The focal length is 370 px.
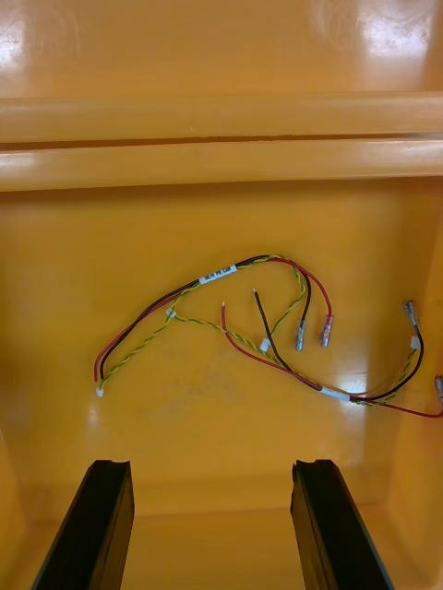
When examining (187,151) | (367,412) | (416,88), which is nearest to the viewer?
(187,151)

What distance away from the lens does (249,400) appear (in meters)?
0.261

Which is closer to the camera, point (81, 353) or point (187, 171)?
point (187, 171)

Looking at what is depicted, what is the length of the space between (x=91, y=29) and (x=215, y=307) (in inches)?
6.39

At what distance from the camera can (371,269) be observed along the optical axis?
0.756ft

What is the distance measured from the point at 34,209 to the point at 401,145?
7.43 inches

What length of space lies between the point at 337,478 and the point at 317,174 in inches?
4.35

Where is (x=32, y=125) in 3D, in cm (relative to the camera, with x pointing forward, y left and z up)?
(13.6, 6.8, 6.4)

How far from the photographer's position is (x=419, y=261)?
231 millimetres

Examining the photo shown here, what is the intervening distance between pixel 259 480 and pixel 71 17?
32.6 cm

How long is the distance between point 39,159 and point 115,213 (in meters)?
0.071

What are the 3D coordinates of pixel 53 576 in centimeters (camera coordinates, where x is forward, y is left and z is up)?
(7.0, 3.1, -5.5)

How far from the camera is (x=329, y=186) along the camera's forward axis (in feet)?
0.692

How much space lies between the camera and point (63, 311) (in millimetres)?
230

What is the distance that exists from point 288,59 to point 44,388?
0.825 ft

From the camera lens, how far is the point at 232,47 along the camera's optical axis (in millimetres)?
183

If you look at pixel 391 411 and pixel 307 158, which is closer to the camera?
pixel 307 158

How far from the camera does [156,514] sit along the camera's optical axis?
0.300 m

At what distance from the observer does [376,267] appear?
0.230 m

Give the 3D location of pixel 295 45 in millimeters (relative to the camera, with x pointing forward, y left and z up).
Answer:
(185, -42, 128)

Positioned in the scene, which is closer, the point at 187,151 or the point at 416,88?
the point at 187,151

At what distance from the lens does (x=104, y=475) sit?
0.099 metres

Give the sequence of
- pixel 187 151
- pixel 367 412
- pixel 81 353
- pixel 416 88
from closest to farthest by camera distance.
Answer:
pixel 187 151 < pixel 416 88 < pixel 81 353 < pixel 367 412
